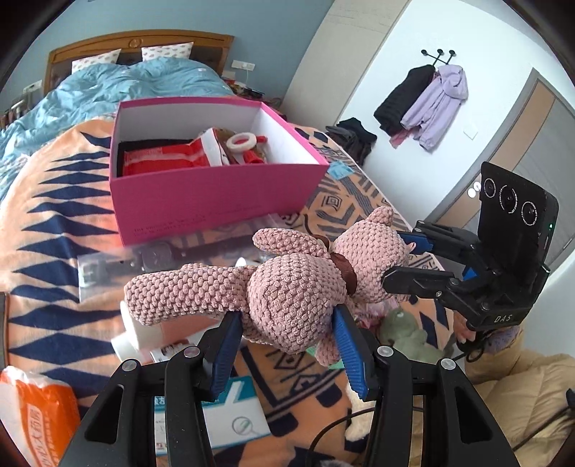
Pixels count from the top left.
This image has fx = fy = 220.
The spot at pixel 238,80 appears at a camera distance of 1.704 m.
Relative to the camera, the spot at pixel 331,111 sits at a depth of 1.748 m.
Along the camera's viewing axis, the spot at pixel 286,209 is 0.354 m out.
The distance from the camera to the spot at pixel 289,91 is 2.024 m.
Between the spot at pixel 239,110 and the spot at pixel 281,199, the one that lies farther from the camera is the spot at pixel 239,110.
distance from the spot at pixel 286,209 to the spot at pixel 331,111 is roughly 1.920 m
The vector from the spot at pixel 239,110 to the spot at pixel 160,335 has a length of 0.430 m.
